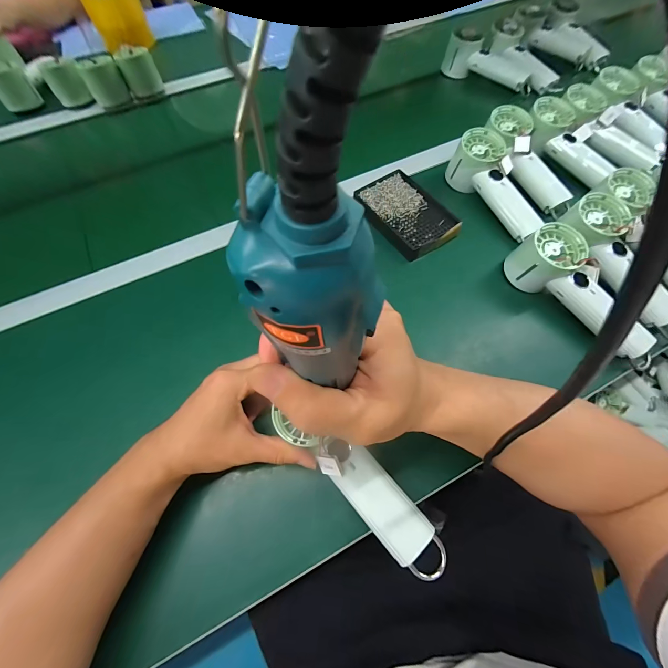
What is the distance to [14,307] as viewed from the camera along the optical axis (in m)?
0.434

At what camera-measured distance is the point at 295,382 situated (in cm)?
12.8

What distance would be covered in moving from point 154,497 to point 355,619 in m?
0.297

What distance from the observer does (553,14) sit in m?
0.635

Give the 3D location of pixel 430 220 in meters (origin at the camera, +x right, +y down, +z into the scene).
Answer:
(0.138, -0.163, 0.425)

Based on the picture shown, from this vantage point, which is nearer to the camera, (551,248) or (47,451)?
(551,248)

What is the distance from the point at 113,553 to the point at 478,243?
52.2 centimetres

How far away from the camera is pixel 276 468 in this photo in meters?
0.303

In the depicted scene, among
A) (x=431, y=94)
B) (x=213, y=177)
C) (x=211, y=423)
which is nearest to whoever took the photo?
(x=211, y=423)

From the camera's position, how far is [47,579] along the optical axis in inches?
8.19

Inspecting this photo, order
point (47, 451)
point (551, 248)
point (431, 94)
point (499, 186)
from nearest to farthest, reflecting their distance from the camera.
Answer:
point (551, 248) → point (499, 186) → point (431, 94) → point (47, 451)

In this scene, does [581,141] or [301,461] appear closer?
[301,461]

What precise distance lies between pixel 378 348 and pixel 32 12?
1204 mm

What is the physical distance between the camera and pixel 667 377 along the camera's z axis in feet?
2.313

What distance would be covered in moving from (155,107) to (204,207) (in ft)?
0.759

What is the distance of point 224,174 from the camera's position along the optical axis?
1.956 feet

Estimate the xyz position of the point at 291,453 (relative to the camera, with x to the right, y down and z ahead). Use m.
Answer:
(-0.036, 0.103, 0.255)

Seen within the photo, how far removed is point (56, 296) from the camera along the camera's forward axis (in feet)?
1.534

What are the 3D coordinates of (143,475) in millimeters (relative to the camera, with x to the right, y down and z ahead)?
(-150, 111, 233)

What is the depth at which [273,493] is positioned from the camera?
0.300 meters

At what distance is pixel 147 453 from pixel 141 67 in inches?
28.74

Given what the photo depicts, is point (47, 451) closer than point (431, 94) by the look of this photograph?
No

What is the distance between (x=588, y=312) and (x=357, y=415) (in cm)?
36.0
